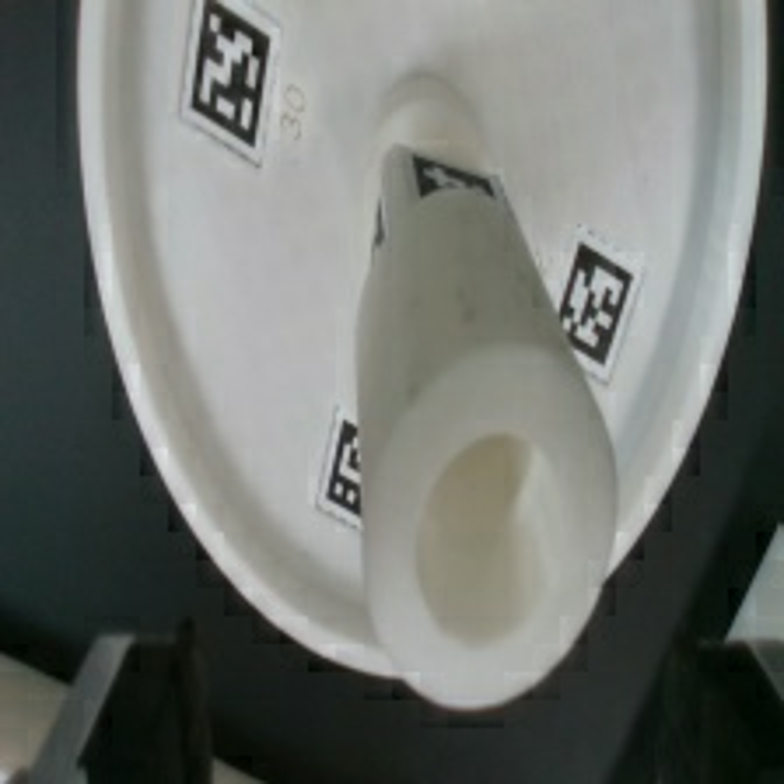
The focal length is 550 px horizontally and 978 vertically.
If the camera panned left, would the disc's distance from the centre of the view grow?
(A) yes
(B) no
(B)
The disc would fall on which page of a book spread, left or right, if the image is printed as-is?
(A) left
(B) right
(A)
